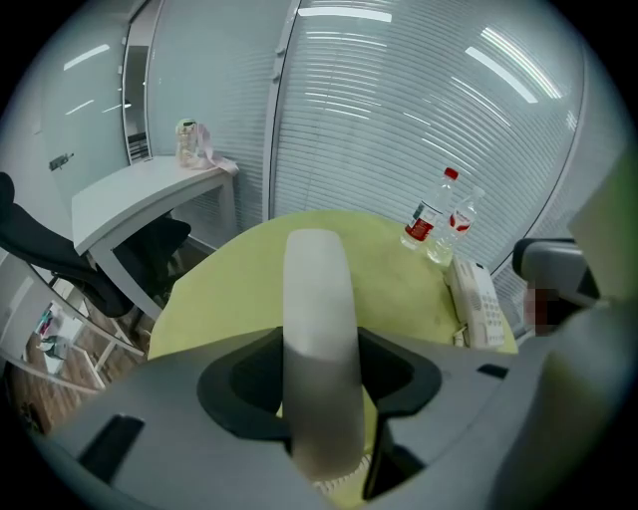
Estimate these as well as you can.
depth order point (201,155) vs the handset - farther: point (201,155)
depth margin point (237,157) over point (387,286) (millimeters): 251
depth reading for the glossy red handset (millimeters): Not found
